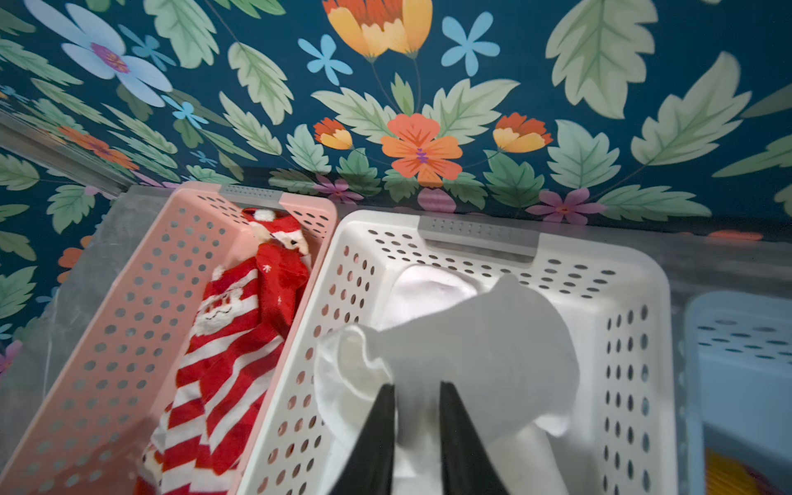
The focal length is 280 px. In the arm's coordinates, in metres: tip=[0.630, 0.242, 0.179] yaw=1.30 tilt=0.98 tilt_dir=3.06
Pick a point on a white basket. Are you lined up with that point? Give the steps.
White basket: at (621, 343)
Where the gripper would land if lowered straight down: (410, 398)
Gap right in the picture ≈ 0.112 m
Gap up in the picture ≈ 0.032 m
Picture right, in the arm's axes = (cos(yaw), sin(yaw)) = (cos(1.30), sin(1.30)) = (0.267, 0.964)
Picture up, in the arm's axes = (-sin(yaw), cos(yaw)) = (-0.964, 0.267)
Move = gap right × picture right + gap up × picture up = 0.112 × (0.267, 0.964) + 0.032 × (-0.964, 0.267) = (-0.001, 0.117) m
New position = tip + move = (0.630, 0.242) + (-0.001, 0.117) = (0.629, 0.359) m
Length of the move = √((-0.001)² + 0.117²) = 0.117 m
Lined up (within 0.02 m)? 0.117 ≥ 0.02, so no
